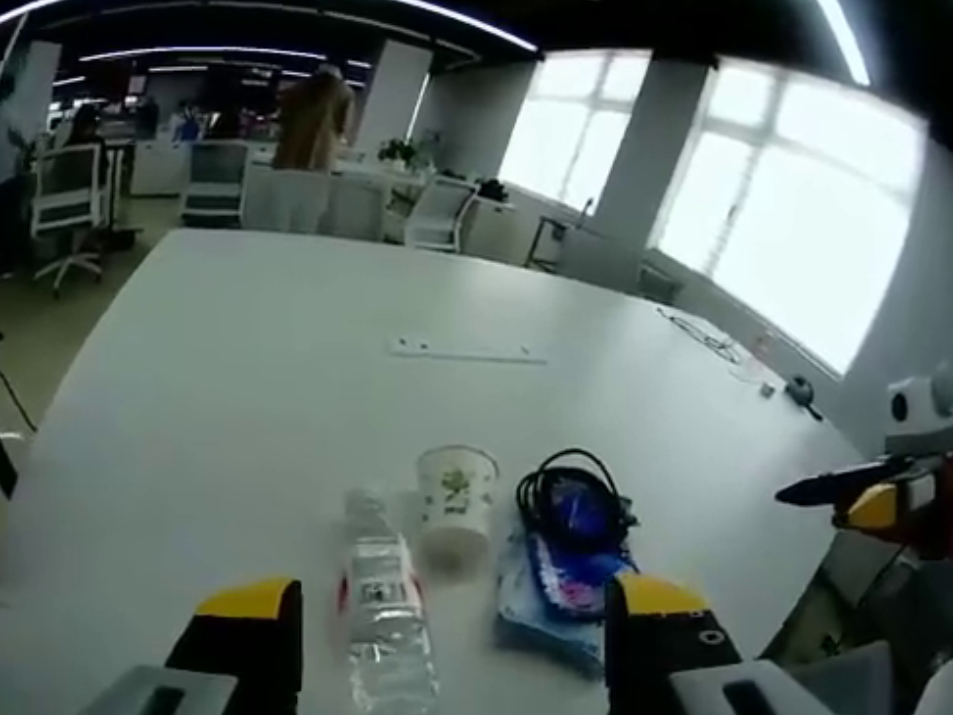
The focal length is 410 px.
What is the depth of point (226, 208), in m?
2.142
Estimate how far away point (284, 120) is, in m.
2.040
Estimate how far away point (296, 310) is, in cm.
60.9
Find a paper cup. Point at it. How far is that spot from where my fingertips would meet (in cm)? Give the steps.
Where the fingertips would meet: at (447, 560), depth ≈ 12.4 cm
Paper cup: at (456, 475), depth ≈ 32.8 cm
Forward = object depth − fingertip depth = 32.8 − 12.4 = 20.4 cm
Right of the fingertips ≈ 0.4 cm
Down from the fingertips ≈ 0.8 cm
Straight-line distance = √(forward² + right² + down²) = √(20.4² + 0.4² + 0.8²) = 20.4 cm
